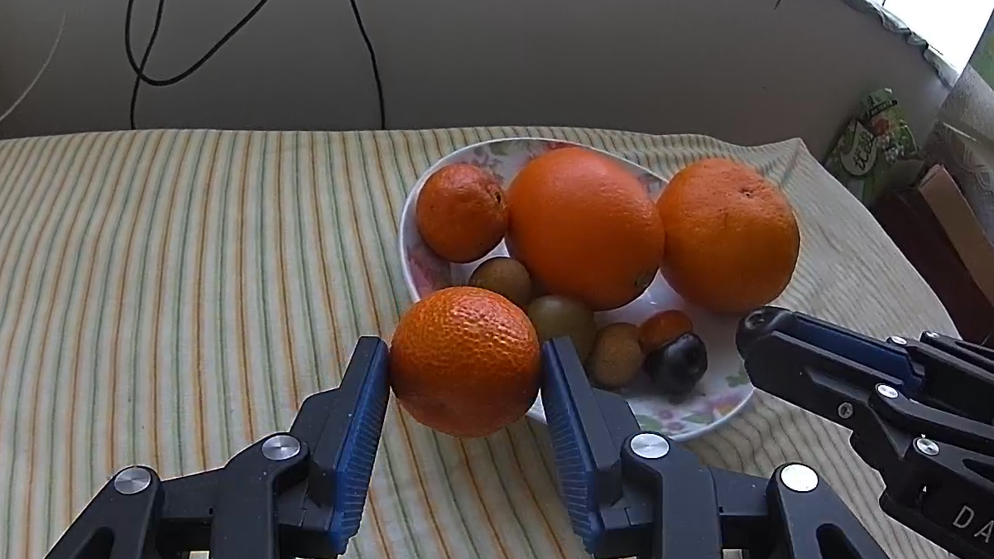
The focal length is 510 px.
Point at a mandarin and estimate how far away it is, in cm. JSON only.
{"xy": [465, 363], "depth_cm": 10.7}
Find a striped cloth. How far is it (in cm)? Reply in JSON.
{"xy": [103, 291], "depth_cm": 18.3}
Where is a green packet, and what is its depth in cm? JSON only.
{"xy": [877, 150], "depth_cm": 63.4}
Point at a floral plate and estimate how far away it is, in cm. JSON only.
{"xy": [712, 402], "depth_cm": 17.4}
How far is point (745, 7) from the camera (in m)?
0.493
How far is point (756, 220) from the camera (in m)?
0.188
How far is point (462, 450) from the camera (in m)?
0.174
